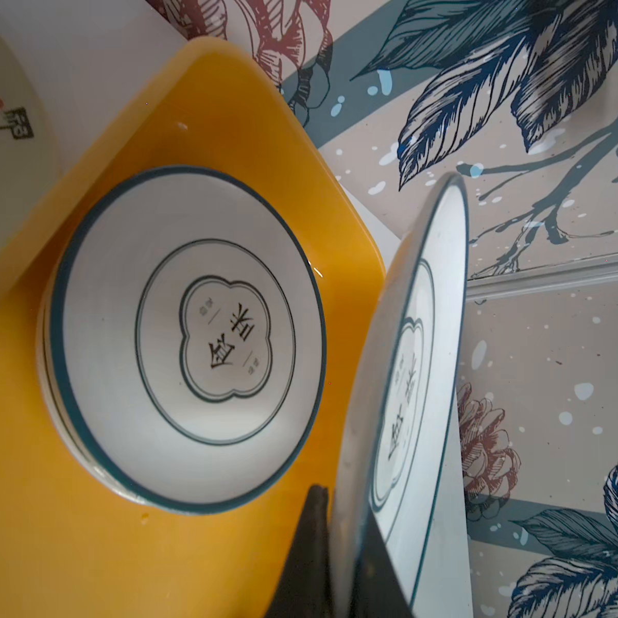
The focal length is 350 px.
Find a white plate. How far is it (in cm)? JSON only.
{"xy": [186, 325], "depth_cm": 19.4}
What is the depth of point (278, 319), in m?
0.256
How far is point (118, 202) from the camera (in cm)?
15.6
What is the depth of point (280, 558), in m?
0.257
